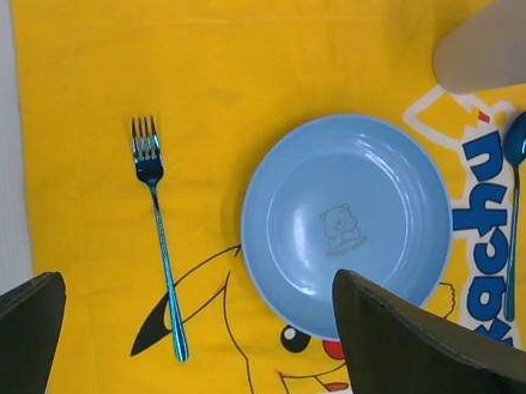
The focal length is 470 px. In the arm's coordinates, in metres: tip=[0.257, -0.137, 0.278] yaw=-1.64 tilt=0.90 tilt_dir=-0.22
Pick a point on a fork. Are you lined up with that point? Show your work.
Fork: pixel (146, 151)
Spot straight below the gripper: (144, 249)
Offset right in the picture ~ 0.002 m
Offset up in the picture ~ 0.084 m
Picture right, in the arm's axes = (cos(yaw), sin(yaw)) = (cos(-1.64), sin(-1.64)) = (-0.069, -0.998)
Picture up, in the arm's axes = (-sin(yaw), cos(yaw)) = (0.998, -0.069)
Move = offset right * picture right + offset up * picture up = 0.002 * (-0.069, -0.998) + 0.084 * (0.998, -0.069) = (0.084, -0.008) m
New position = tip + move = (0.257, -0.137) + (0.084, -0.008) = (0.341, -0.145) m
Length of the move = sqrt(0.084**2 + (-0.008)**2) = 0.084 m
Lined up (within 0.02 m)? 0.084 >= 0.02, so no
